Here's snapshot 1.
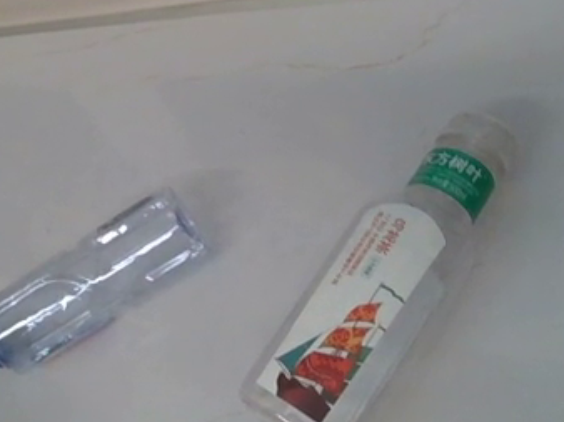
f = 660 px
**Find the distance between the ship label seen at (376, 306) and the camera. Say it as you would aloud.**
Three hundred twenty millimetres

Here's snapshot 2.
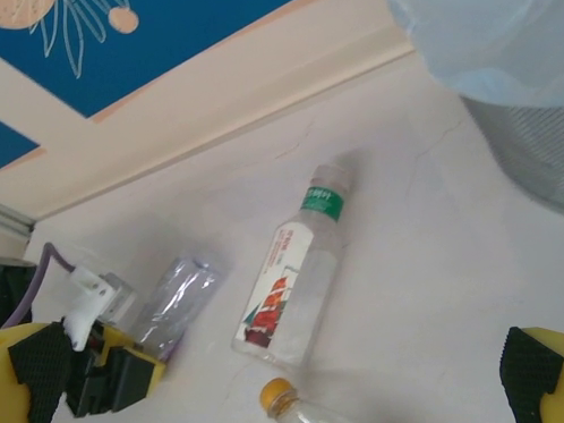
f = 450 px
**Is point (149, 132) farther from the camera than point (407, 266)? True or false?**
True

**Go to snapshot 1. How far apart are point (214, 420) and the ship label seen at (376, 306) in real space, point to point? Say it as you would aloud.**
One hundred twenty-nine millimetres

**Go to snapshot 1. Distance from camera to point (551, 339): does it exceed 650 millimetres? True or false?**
False

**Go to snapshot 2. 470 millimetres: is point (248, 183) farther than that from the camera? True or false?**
True

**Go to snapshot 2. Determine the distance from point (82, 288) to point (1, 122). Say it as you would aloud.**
Three hundred eighty-nine millimetres

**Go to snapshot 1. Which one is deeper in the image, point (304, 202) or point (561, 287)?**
Point (304, 202)

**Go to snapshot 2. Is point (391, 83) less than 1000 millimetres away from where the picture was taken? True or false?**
True

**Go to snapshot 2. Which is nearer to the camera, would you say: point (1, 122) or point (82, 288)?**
Point (82, 288)

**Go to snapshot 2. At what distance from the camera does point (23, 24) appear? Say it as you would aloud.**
Five hundred thirty millimetres

